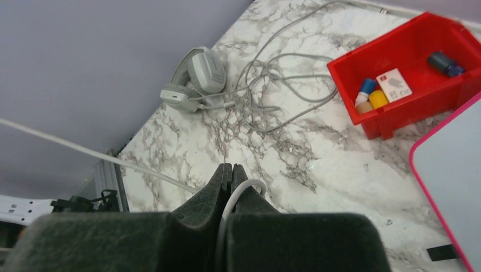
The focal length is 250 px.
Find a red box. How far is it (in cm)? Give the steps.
Location: (396, 120)
Endpoints: (392, 30), (432, 116)
Apparent size = √((432 - 392)² + (116 - 30)²) = 95 px
Actual size ≈ 12.9 cm
Distance from the camera = focal length × actual size / apparent size = 250 × 12.9 / 95 = 33.9 cm
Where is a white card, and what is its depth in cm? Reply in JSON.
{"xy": [394, 85], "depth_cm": 36.6}
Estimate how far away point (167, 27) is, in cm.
71.6
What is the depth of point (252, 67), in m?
0.601
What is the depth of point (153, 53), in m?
0.736
